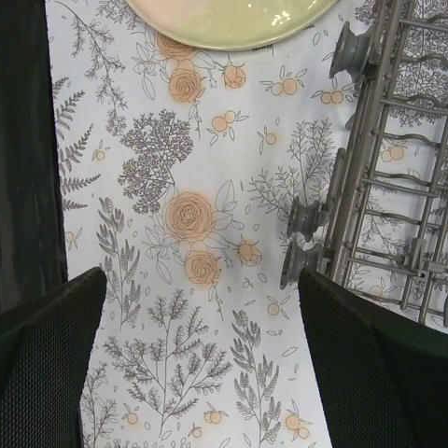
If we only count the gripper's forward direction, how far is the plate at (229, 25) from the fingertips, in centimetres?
22.8cm
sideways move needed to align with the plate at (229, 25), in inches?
0.8in right
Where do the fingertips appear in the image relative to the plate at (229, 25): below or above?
below
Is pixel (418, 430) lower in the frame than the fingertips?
yes
